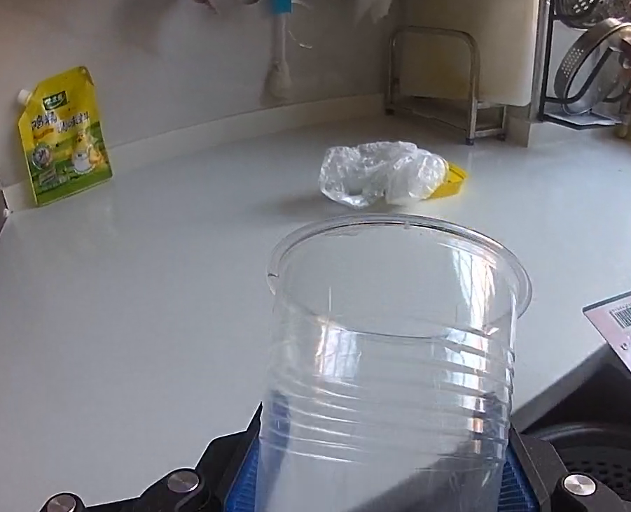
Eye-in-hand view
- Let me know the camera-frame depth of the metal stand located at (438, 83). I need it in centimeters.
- 61cm or so.
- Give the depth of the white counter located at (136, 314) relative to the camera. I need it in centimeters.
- The depth is 30cm.
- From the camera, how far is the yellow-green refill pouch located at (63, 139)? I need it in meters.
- 0.52m from the camera.
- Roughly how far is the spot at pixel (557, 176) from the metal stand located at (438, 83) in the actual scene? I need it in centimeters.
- I'd say 24cm.
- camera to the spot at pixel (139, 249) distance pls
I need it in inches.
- The depth is 15in.
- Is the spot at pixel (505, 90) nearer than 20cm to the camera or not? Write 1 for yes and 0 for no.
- 0
